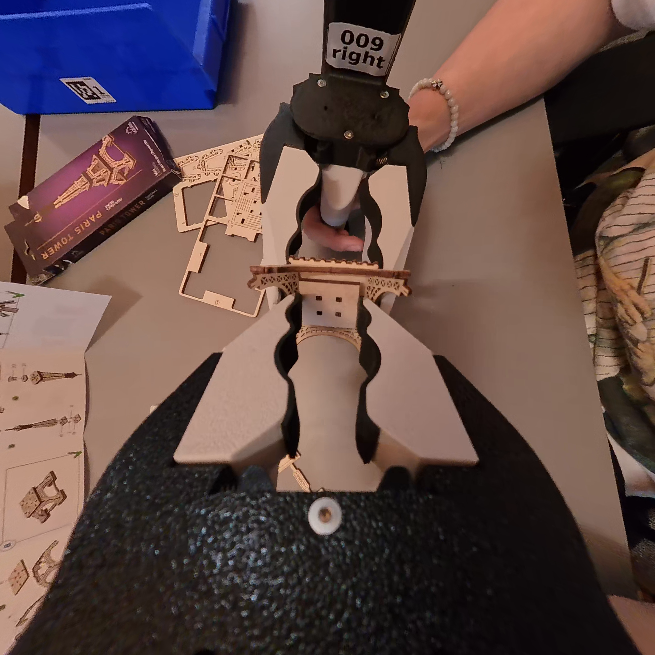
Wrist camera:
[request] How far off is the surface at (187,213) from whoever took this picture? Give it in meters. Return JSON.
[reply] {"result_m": 0.306}
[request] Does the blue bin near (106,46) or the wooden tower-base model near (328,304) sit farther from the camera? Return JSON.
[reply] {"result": "blue bin"}
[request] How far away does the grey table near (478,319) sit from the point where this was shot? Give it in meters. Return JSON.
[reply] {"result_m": 0.258}
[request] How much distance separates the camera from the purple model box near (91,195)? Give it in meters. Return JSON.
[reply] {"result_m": 0.302}
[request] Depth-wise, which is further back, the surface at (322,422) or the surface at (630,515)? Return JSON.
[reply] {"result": "surface at (630,515)"}
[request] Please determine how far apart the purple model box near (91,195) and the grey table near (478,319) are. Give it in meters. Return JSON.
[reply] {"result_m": 0.426}
